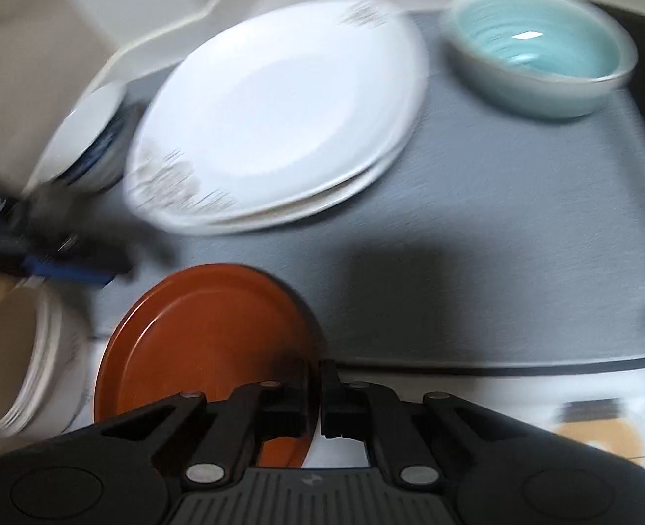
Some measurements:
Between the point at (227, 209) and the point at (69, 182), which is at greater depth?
point at (69, 182)
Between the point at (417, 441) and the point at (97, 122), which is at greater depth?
point at (97, 122)
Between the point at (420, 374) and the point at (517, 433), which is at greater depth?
point at (420, 374)
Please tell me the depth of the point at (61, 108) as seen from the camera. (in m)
0.309
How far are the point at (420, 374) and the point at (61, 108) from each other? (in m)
0.432
